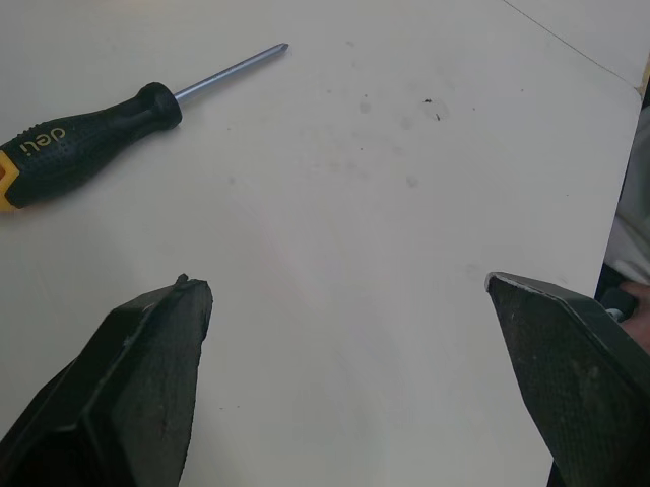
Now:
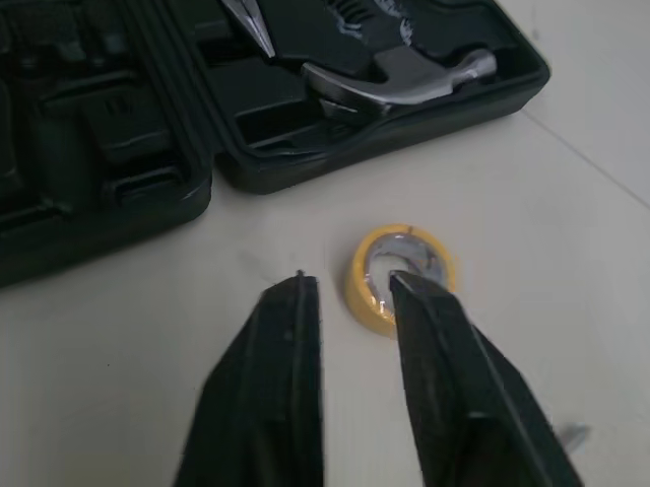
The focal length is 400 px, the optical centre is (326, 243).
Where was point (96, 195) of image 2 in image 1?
out of view
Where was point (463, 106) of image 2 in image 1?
out of view
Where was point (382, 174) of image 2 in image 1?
out of view
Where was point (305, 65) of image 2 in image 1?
out of view
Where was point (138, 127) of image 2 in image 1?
out of view
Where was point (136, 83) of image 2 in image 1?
out of view
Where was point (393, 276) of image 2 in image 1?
on the gripper
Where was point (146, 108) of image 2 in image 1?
out of view
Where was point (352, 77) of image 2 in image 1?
out of view
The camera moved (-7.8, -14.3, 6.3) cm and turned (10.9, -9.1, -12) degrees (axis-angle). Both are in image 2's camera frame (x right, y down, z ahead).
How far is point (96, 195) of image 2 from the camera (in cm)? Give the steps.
Match in image 1: out of view, so can't triangulate
Estimated depth ≈ 16.0 cm
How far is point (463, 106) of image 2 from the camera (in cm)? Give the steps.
Match in image 1: out of view, so can't triangulate
Estimated depth ≈ 20.5 cm
